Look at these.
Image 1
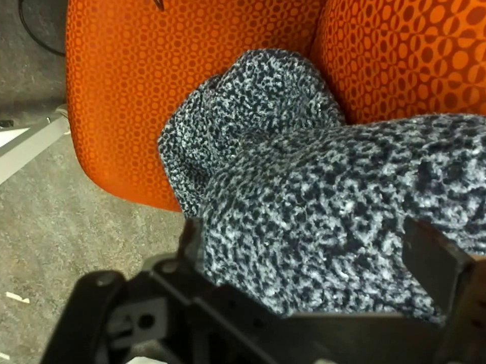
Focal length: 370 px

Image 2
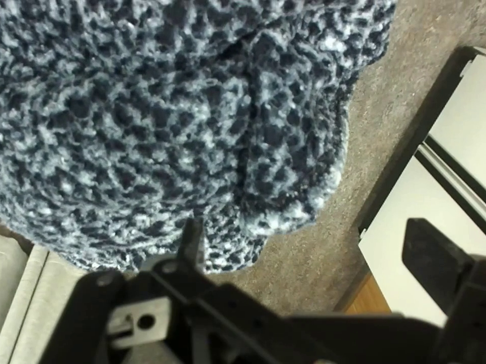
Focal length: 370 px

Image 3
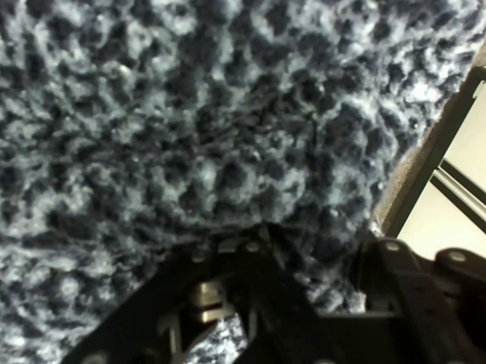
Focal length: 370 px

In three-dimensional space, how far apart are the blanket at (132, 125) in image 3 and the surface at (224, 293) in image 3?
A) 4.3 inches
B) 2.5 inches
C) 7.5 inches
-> B
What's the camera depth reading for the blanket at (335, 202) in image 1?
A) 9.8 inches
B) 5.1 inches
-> A
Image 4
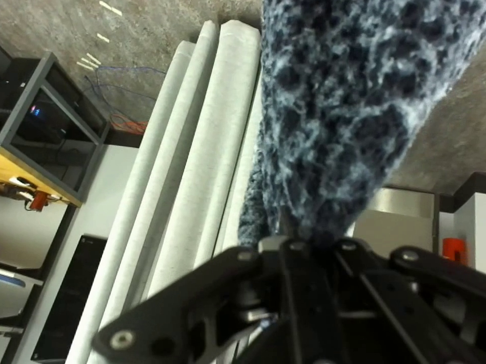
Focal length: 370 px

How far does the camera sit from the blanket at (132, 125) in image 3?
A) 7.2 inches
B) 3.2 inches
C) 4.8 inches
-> C
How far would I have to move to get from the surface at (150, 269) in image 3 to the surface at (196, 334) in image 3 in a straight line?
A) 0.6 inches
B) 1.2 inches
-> B
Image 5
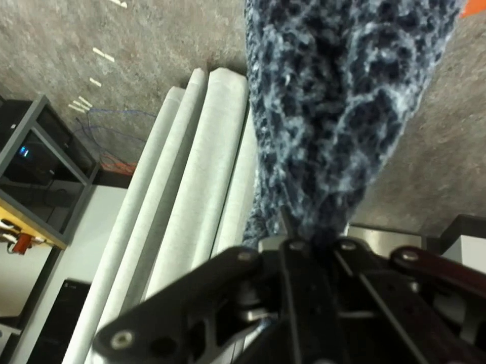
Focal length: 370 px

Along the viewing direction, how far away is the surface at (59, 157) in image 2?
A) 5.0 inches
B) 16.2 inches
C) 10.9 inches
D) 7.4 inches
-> D
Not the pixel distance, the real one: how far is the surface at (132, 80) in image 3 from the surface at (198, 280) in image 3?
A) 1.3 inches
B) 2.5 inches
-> B
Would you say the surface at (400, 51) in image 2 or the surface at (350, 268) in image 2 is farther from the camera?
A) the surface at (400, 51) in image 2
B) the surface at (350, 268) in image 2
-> B
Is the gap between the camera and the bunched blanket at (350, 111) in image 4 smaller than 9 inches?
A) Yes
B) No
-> A
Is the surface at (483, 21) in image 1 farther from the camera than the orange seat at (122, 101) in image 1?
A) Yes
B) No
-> B
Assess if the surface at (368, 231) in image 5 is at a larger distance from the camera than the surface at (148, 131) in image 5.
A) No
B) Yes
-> B
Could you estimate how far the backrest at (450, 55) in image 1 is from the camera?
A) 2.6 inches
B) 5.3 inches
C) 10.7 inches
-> C
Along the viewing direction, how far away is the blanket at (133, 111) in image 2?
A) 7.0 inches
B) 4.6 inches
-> A
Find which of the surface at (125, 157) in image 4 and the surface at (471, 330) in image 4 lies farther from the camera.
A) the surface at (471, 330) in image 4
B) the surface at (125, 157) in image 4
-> B
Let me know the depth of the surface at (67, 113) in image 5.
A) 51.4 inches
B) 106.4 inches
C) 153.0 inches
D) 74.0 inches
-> B
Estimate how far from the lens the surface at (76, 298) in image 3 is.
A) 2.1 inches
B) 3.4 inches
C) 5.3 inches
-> C
